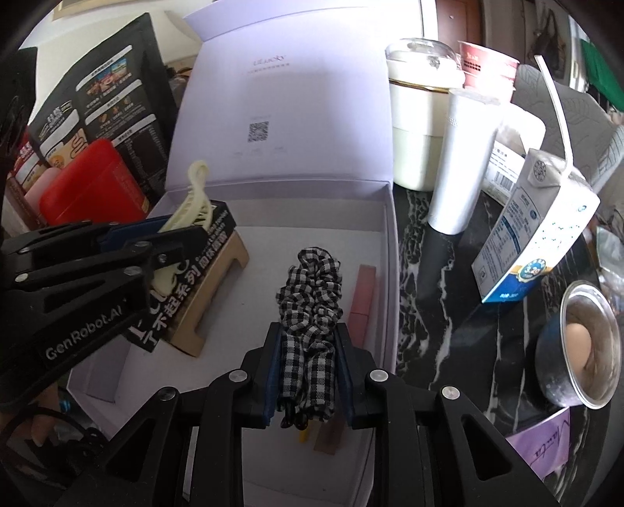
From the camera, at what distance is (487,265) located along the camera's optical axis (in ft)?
0.48

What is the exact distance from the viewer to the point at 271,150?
0.597 ft

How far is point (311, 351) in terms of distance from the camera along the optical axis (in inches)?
4.04

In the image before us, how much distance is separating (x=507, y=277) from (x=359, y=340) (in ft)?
0.38

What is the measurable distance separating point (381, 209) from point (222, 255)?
13.1 centimetres

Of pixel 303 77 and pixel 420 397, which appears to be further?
pixel 303 77

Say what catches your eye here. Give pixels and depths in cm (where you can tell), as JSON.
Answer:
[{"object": "open lavender box", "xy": [386, 250]}, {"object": "metal bowl", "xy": [606, 351]}, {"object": "black-and-tan package", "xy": [210, 281], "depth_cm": 16.7}, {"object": "milk carton", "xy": [538, 230]}, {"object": "black-and-white checked scrunchie", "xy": [312, 288], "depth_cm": 12.7}, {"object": "pink bar", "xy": [363, 296], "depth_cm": 16.4}]

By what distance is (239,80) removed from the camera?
18.2cm

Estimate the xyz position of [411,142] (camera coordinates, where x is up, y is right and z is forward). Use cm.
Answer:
(11.4, 9.6, 18.6)

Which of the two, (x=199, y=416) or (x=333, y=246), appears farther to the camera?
(x=333, y=246)

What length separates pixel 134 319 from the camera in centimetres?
6.9

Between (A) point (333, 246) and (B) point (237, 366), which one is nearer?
(B) point (237, 366)

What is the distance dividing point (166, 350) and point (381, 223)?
0.21 metres

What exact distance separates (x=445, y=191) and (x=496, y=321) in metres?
0.12

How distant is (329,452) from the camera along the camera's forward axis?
0.11m

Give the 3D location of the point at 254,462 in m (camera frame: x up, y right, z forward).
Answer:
(-0.128, -0.034, 0.115)

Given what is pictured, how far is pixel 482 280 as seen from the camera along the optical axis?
0.506 feet

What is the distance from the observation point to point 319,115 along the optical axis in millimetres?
168
